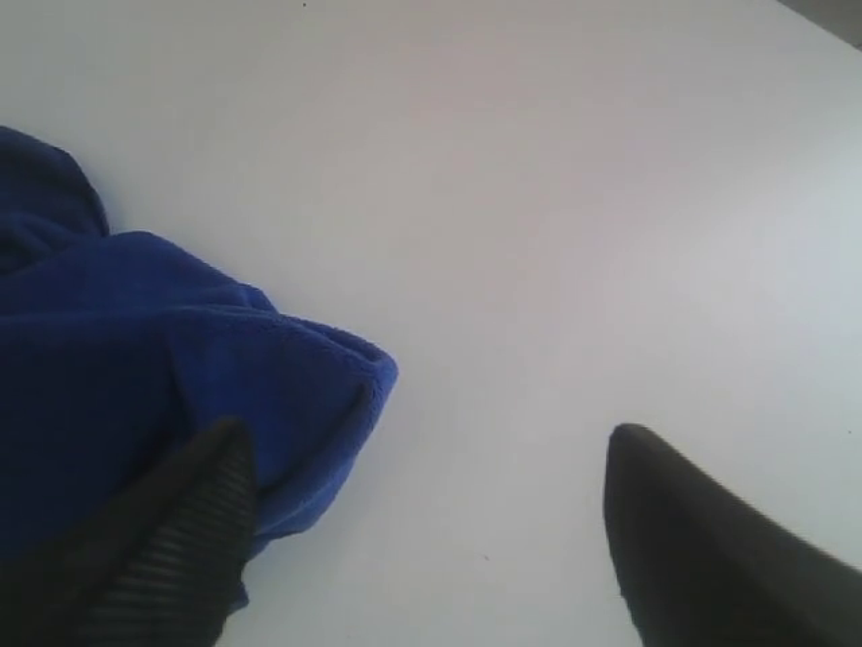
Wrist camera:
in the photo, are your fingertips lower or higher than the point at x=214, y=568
higher

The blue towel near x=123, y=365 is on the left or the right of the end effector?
left

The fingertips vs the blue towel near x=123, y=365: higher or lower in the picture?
lower

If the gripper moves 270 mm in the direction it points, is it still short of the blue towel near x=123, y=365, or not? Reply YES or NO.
NO

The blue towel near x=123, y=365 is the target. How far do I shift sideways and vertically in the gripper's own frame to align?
131 mm left, 58 mm down

